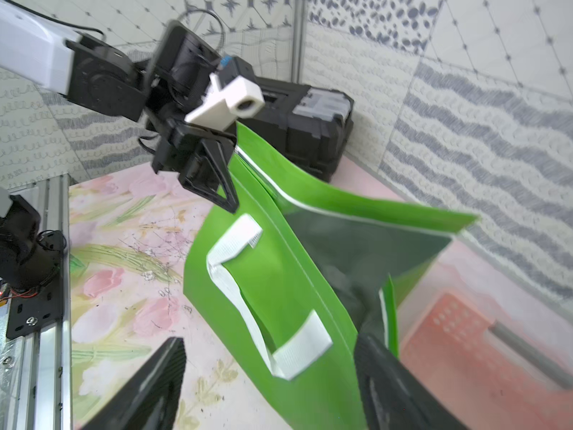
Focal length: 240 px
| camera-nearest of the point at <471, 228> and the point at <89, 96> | the point at <89, 96> |
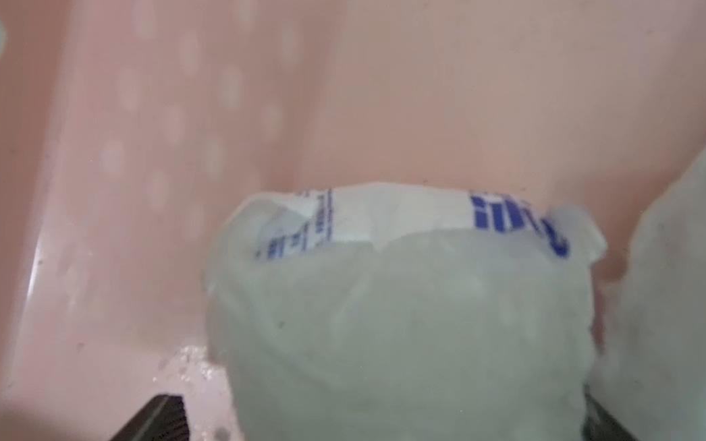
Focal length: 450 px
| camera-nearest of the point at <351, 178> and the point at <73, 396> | the point at <351, 178> |
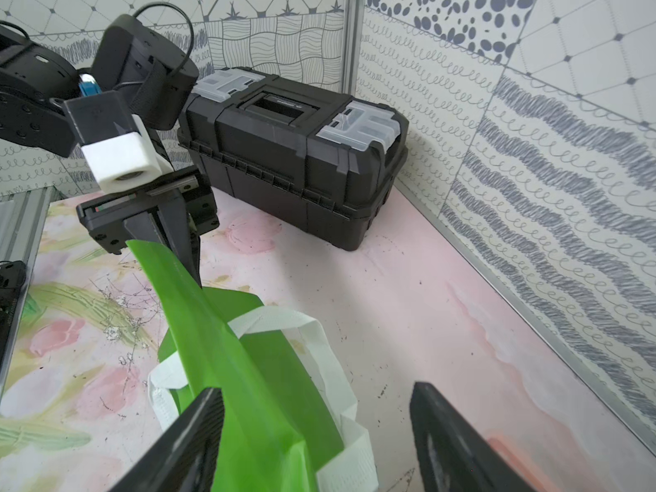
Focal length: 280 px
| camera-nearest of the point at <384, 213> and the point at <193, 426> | the point at <193, 426> |
